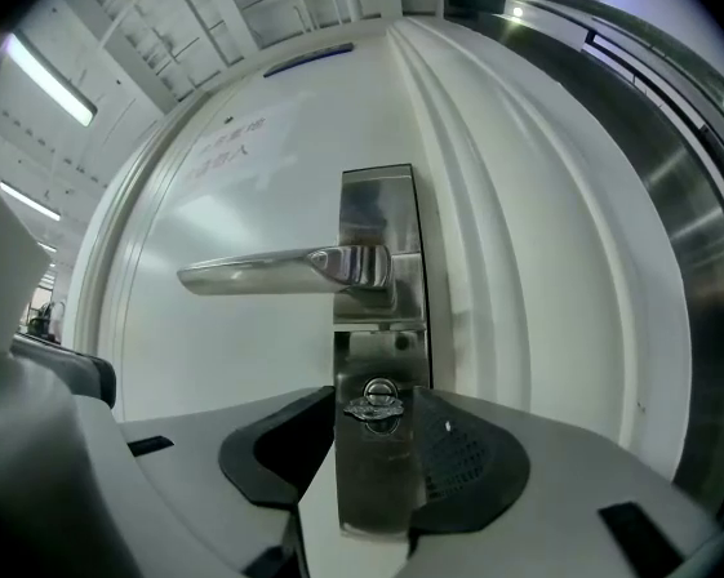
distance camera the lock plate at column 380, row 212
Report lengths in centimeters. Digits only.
15.3

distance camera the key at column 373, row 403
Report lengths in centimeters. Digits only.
11.4

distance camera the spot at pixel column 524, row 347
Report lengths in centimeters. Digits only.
8.1

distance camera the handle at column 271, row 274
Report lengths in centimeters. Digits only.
8.9

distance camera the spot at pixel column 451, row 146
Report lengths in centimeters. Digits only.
12.9

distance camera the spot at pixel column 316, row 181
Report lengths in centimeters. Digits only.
18.8

